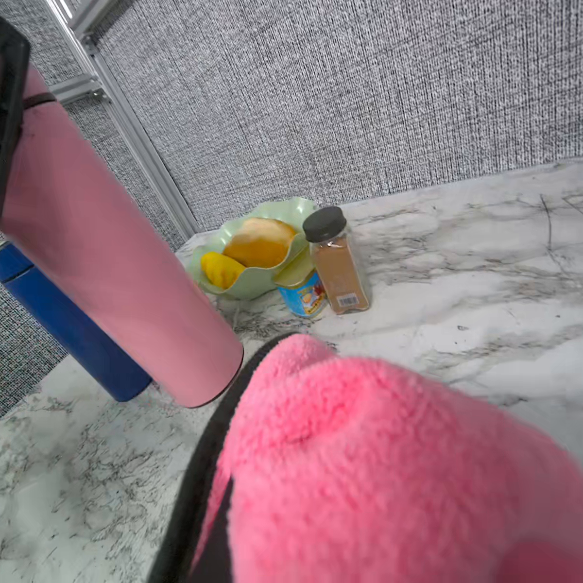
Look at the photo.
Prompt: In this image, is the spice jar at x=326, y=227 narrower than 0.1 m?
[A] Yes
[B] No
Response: A

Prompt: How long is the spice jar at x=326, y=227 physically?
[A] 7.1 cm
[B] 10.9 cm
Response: B

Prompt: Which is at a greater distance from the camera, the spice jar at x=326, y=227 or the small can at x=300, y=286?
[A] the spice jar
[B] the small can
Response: B

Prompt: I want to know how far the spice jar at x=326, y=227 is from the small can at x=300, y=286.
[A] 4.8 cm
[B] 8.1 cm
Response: B

